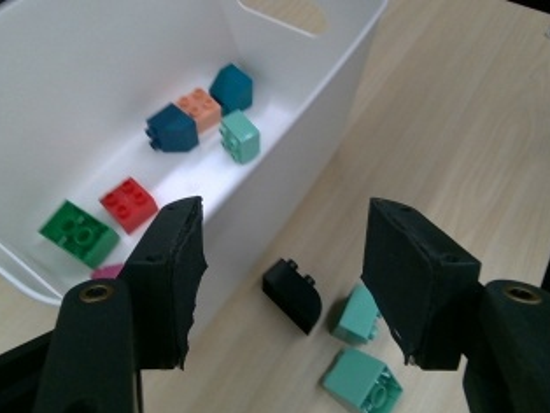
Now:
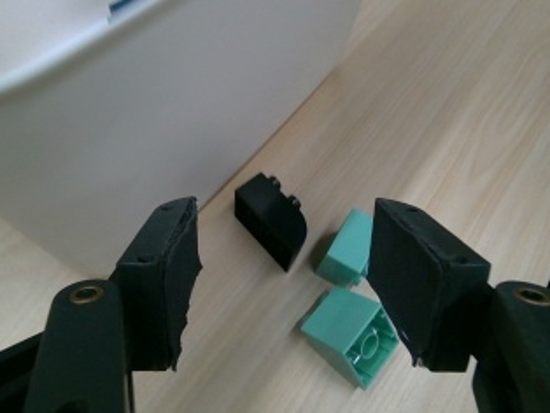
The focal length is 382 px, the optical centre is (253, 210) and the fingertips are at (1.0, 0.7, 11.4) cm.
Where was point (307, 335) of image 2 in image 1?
[328, 389]
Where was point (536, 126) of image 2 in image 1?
[509, 188]
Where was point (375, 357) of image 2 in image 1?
[385, 404]
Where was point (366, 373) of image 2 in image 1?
out of view
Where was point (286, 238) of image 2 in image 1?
[305, 312]
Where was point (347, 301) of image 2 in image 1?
[359, 359]
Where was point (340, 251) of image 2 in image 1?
[350, 322]
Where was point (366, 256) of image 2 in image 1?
[371, 322]
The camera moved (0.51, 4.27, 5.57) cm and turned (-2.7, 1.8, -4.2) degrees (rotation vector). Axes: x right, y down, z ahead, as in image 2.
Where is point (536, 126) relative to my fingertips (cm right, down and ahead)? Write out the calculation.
In image 1: (509, 188)
Lens distortion: small
Without the rotation = (509, 188) rotated by (2.7, -1.8, 4.2) degrees = (494, 189)
Shift in y = 189 - 126 = 63 px
Pixels from centre = 189 - 210 = -21 px
Depth = (focal length * move down - pixels from centre * move ahead) / shift = (382 * 4.27 - (-21) * 5.57) / 63 = (1631.14 - (-116.97)) / 63 = 1748.11 / 63 = 27.7 cm
Right of the camera: about 20.8 cm
Down from the camera: about -6.2 cm
Offset = (right, down, depth) - fingertips = (20.8, -6.2, 27.7) - (1.0, 0.7, 11.4) = (19.8, -6.9, 16.3) cm
Is that point where the fingertips would close? no
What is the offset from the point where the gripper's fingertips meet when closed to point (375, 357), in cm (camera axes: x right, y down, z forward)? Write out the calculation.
In image 1: (385, 404)
Lens distortion: small, but the point shifts too little to triangulate reliably
Estimated depth: about 19.0 cm
Right of the camera = (x - centre x) * depth / focal length = (375 - 253) * 19.0 / 382 = 6.1 cm
Down from the camera = (y - centre y) * depth / focal length = (357 - 210) * 19.0 / 382 = 7.3 cm
Offset = (right, down, depth) - fingertips = (6.1, 7.3, 19.0) - (1.0, 0.7, 11.4) = (5.1, 6.6, 7.6) cm
Is that point where the fingertips would close? no
